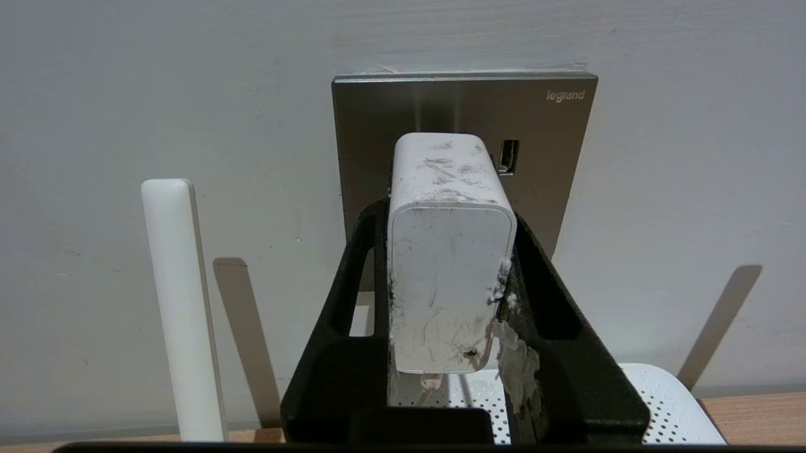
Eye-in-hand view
In reality, the adapter is 3.1 centimeters wide.
Straight-line distance, the adapter to the wall socket: 6.1 centimeters.
The wall socket is at a depth of 14.0 centimeters.
Based on the photo, the length of the adapter is estimated at 7.3 centimeters.
The camera is separated from the adapter by 10.2 centimeters.
